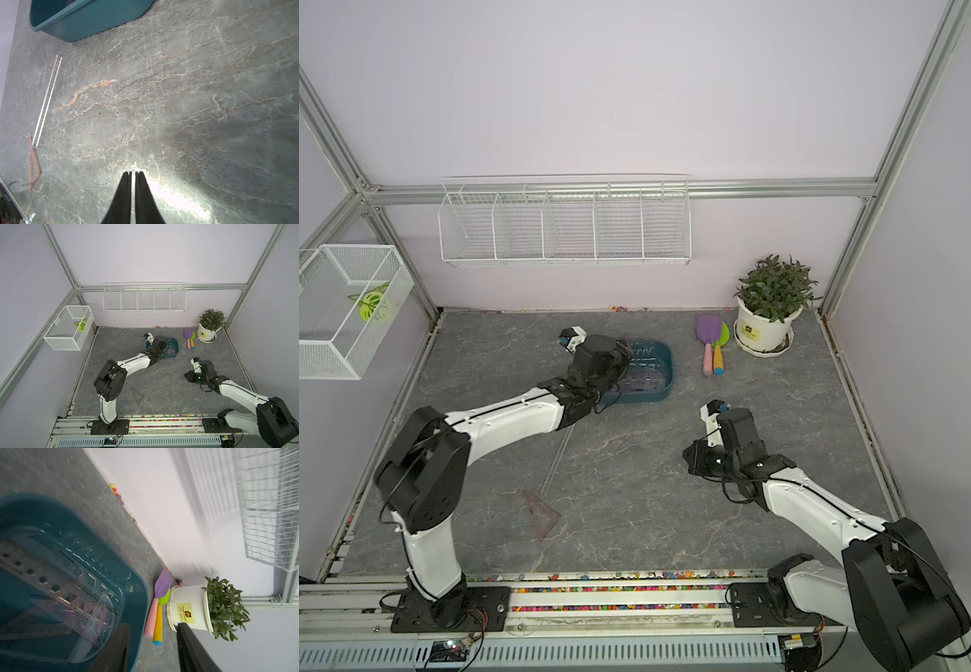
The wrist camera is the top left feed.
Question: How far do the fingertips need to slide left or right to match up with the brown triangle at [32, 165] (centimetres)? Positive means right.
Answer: -23.7

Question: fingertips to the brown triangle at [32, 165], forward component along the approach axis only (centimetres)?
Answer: 15.0

